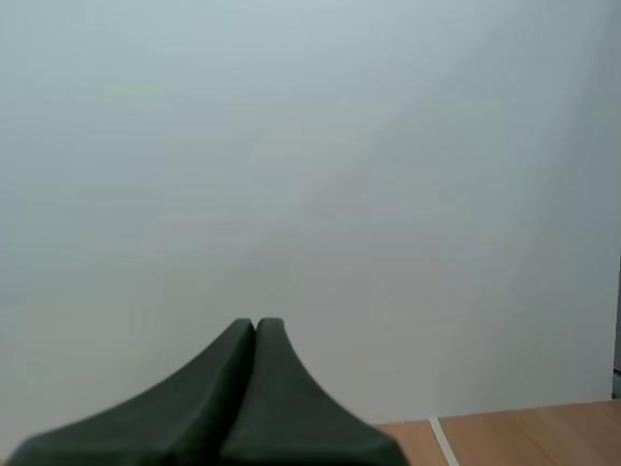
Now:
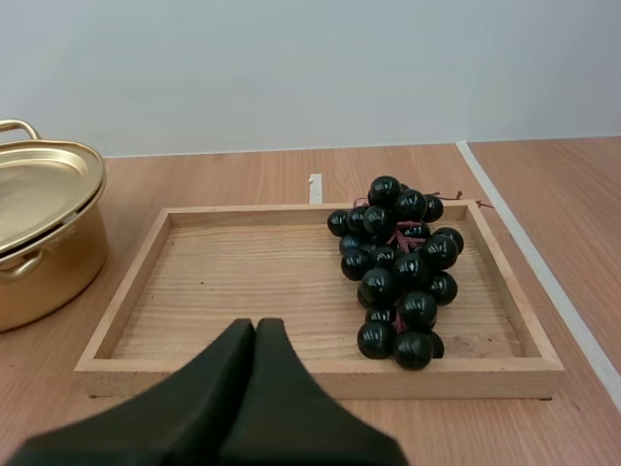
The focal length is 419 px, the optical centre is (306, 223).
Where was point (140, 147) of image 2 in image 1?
hidden
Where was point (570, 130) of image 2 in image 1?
[515, 402]
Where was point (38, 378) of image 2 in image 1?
out of view
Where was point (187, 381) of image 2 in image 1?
on the gripper
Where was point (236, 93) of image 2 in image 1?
hidden
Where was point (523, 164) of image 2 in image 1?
[482, 440]
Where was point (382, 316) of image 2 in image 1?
out of view
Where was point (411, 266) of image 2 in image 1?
out of view
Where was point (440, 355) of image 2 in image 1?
out of view
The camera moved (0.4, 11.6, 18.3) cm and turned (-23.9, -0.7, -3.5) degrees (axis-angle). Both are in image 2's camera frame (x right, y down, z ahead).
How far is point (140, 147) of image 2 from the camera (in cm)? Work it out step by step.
In image 1: hidden, so can't triangulate
Depth ≈ 48.4 cm
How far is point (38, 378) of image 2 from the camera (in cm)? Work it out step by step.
In image 1: out of view, so can't triangulate
Depth ≈ 25.3 cm
